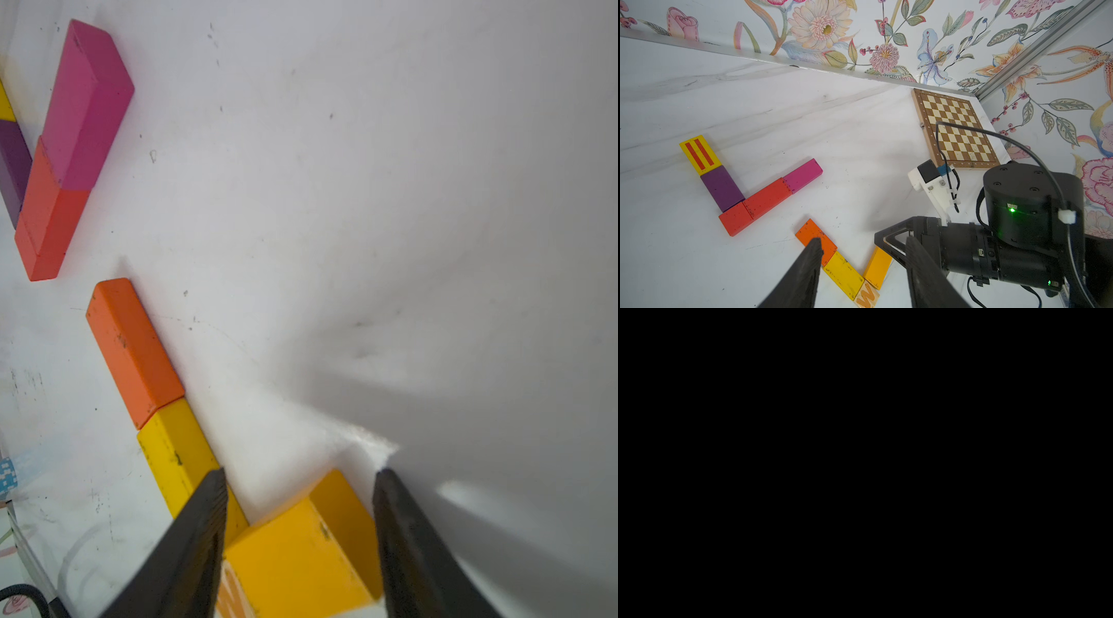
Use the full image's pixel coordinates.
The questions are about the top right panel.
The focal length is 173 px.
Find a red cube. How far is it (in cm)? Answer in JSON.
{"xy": [736, 221], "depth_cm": 23.1}
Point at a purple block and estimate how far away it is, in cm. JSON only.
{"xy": [722, 187], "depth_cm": 24.3}
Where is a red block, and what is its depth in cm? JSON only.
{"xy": [768, 197], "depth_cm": 25.7}
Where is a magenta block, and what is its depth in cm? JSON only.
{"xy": [802, 175], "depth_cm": 28.9}
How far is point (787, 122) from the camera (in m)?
0.34
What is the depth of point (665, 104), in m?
0.28
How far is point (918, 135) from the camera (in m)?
0.46
